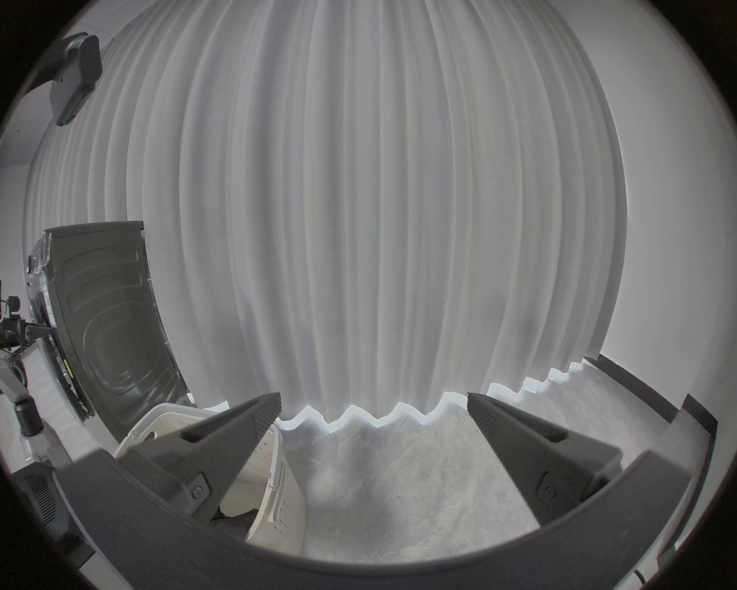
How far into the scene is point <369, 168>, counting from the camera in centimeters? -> 50.6
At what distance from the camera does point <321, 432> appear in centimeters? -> 68.8
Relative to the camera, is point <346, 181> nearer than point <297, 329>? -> yes
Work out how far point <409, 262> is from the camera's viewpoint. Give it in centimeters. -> 59.1
